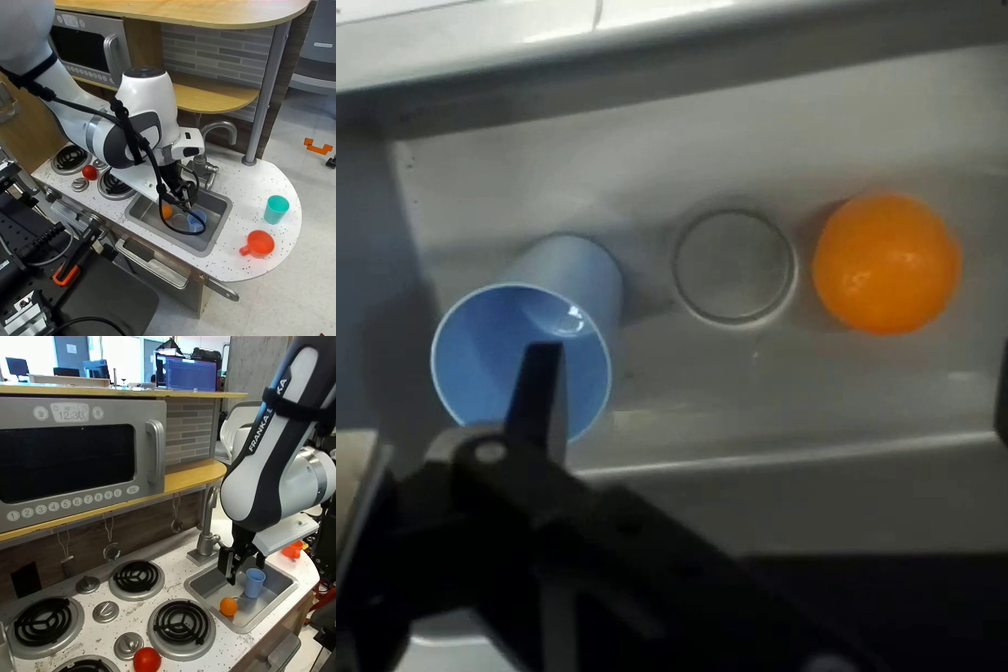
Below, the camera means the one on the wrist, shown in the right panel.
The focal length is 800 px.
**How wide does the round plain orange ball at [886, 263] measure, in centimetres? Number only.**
4.0

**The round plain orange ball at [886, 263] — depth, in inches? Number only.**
8.5

